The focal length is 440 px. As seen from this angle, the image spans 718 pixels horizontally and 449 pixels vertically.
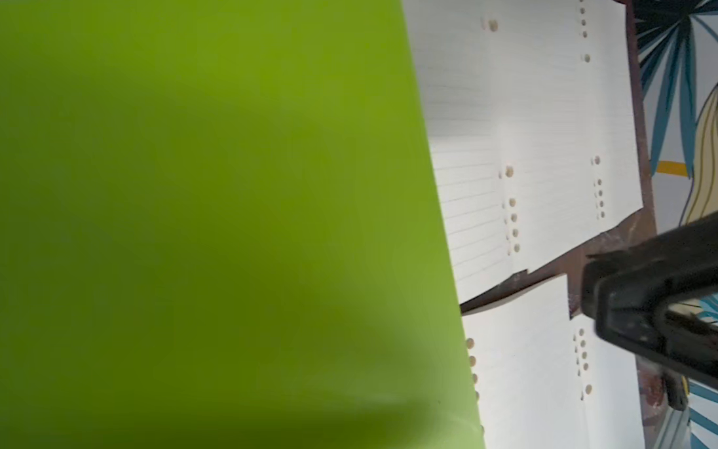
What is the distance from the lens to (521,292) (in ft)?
0.964

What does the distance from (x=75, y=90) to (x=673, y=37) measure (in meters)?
0.696

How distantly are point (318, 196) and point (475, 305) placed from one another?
0.174m

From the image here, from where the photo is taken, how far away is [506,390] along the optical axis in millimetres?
272

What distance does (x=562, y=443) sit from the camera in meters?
0.324

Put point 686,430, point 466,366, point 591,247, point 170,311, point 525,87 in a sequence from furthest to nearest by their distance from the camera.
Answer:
point 686,430 > point 591,247 > point 525,87 > point 466,366 > point 170,311

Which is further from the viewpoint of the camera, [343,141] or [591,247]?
[591,247]

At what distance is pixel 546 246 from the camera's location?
0.327 meters

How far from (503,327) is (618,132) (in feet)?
0.977

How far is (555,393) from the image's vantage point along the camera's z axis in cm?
32.1

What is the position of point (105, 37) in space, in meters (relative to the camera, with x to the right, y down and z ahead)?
(-0.055, -0.038, 0.099)

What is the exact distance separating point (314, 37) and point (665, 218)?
0.674m

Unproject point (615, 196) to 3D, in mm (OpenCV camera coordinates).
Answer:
(259, -25, 445)

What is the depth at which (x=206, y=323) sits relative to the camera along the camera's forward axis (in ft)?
0.339

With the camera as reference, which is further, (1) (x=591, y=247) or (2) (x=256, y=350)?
(1) (x=591, y=247)

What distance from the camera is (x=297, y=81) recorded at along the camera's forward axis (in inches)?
4.39

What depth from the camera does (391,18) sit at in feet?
0.394

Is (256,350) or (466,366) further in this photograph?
(466,366)

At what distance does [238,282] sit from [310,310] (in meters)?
0.019

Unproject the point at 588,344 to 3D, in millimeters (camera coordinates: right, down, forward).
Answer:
(199, 98, 374)

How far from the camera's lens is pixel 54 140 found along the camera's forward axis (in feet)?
0.311

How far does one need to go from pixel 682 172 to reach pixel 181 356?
693 millimetres

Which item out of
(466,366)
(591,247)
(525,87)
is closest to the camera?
(466,366)
